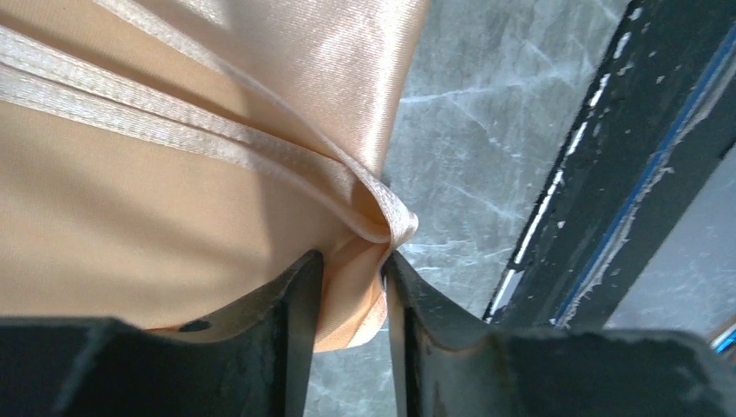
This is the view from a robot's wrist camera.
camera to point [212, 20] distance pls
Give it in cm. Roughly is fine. about 10 centimeters
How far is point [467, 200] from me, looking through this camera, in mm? about 167 millimeters
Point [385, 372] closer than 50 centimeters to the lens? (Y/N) Y
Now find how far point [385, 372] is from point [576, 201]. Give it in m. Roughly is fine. about 0.14 meters
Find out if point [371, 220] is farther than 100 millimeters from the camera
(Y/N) Y
